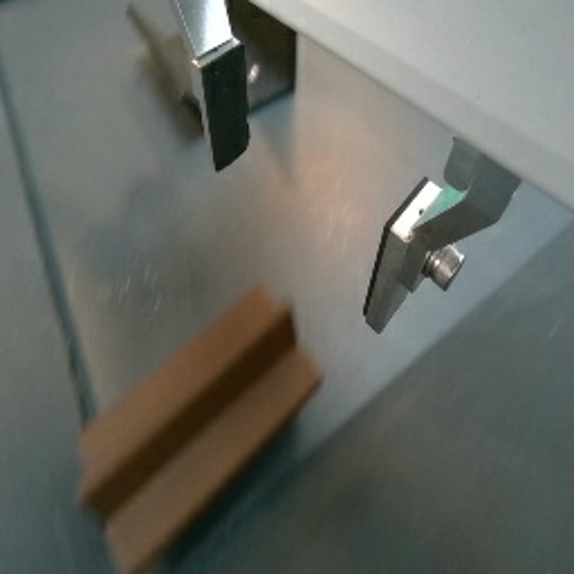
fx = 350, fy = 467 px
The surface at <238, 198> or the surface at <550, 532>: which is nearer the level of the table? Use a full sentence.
Of the surface at <238, 198> and the surface at <550, 532>, the surface at <238, 198> is lower.
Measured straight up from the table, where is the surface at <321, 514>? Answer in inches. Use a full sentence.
Relative to the table, the height of the surface at <321, 514> is 1.4 in.
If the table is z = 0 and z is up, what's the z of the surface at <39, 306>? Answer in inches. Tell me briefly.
The surface at <39, 306> is 0.7 in above the table.
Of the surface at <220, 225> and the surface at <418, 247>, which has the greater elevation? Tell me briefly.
The one that's higher is the surface at <418, 247>.
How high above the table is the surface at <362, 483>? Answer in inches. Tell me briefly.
The surface at <362, 483> is 1.5 in above the table.
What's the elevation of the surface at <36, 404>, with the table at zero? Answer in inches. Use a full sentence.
Relative to the table, the height of the surface at <36, 404> is 0.9 in.
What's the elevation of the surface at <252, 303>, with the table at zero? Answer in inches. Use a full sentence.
Measured up from the table, the surface at <252, 303> is at 1.5 in.
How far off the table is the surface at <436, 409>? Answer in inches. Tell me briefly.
The surface at <436, 409> is 1.4 in above the table.
